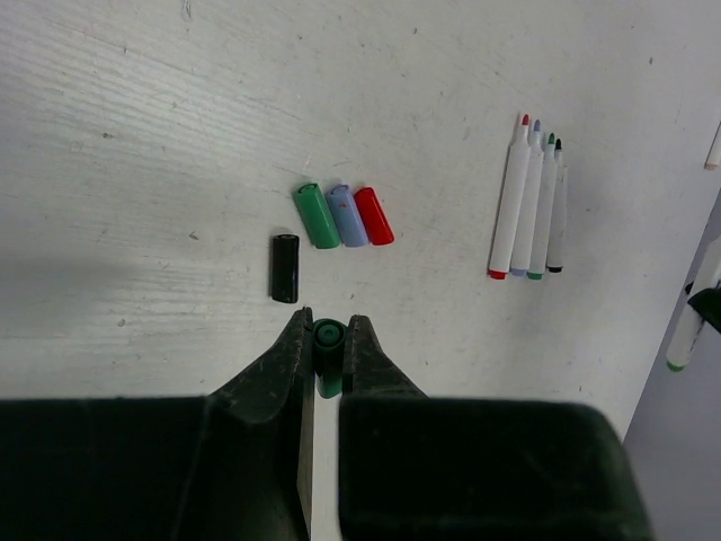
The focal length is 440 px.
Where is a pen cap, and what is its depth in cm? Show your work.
Location: (376, 224)
Edge pixels: (360, 189), (384, 244)
Apparent size = sqrt((384 - 360)^2 + (244 - 189)^2) = 60 px
True size ≈ 3.2 cm
Distance = focal length * true size / apparent size = 440 * 3.2 / 60 = 23.5 cm
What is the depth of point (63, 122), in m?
0.141
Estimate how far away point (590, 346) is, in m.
0.498
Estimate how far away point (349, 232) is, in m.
0.217
